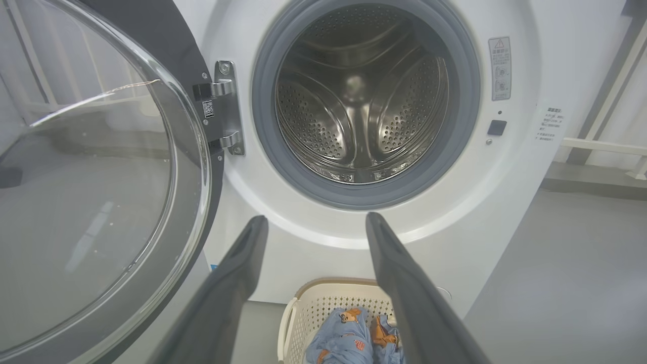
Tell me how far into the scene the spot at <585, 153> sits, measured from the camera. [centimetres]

116.9 cm.

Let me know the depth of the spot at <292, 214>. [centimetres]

42.8 cm.

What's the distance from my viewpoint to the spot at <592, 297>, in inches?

23.5 in.

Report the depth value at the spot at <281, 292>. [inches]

20.0 in.

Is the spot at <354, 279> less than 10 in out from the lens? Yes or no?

No.

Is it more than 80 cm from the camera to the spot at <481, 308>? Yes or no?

No.

